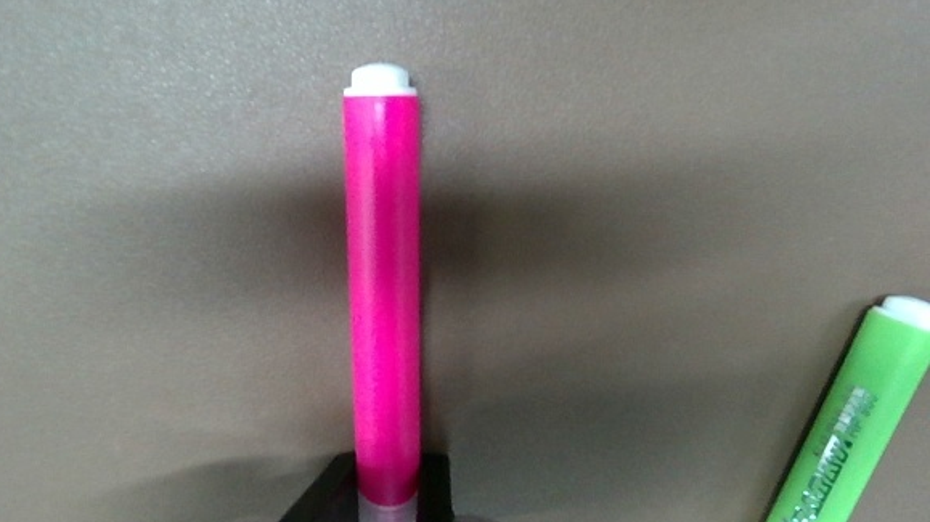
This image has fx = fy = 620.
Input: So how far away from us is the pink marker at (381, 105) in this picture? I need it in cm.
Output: 12.2 cm
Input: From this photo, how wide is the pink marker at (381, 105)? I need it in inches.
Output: 0.6 in
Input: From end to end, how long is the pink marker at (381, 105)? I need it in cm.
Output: 9.9 cm
